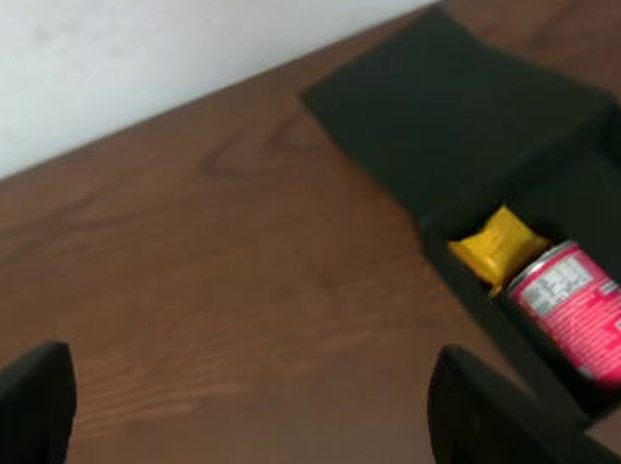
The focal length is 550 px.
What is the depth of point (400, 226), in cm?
55.6
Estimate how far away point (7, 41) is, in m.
0.614
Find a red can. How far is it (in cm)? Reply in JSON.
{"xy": [604, 330], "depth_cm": 40.1}
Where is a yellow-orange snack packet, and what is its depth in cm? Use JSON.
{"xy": [499, 250], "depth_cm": 48.6}
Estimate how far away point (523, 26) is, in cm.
61.9
